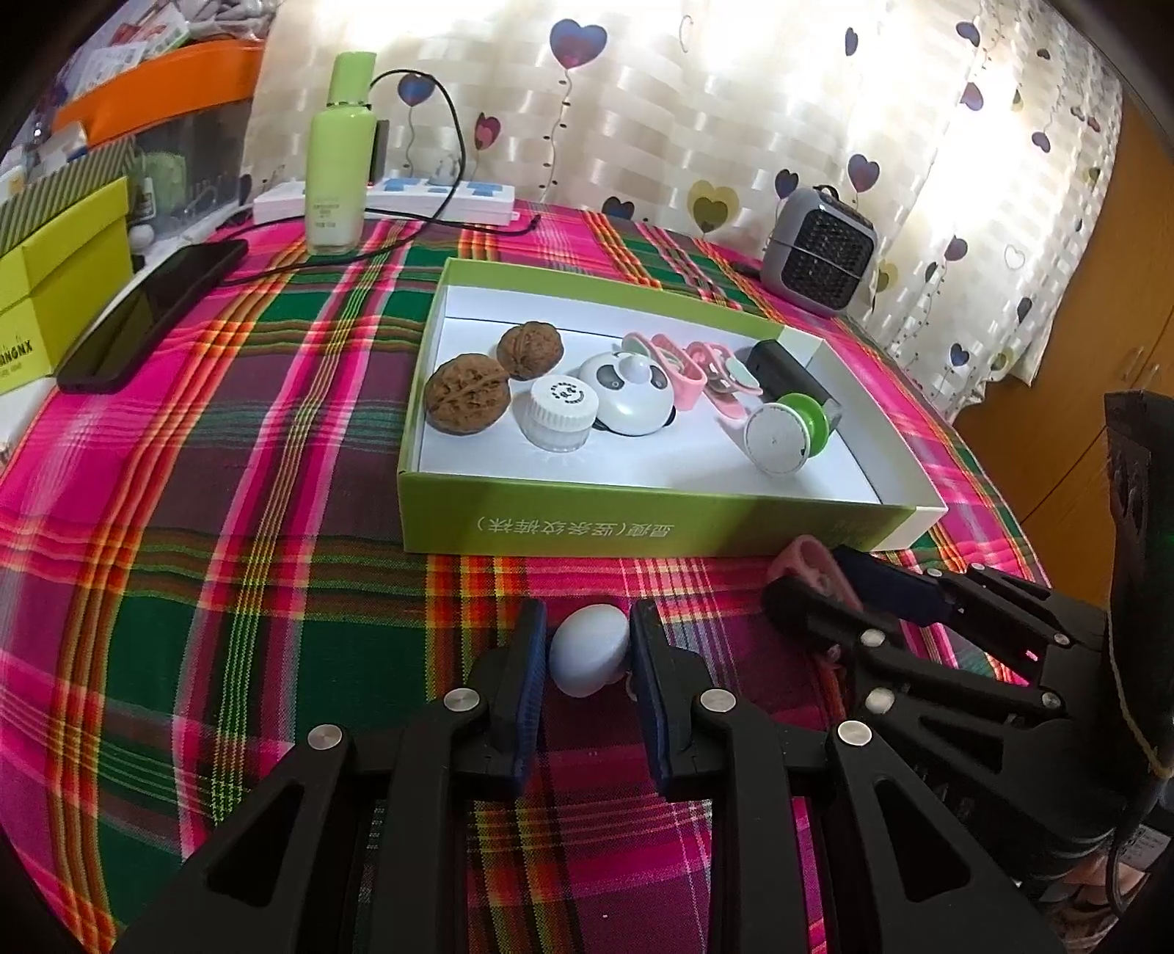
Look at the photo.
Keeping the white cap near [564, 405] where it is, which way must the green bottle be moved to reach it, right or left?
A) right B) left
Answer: A
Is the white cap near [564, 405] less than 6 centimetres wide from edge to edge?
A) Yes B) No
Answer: A
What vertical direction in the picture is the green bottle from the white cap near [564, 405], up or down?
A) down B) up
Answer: B
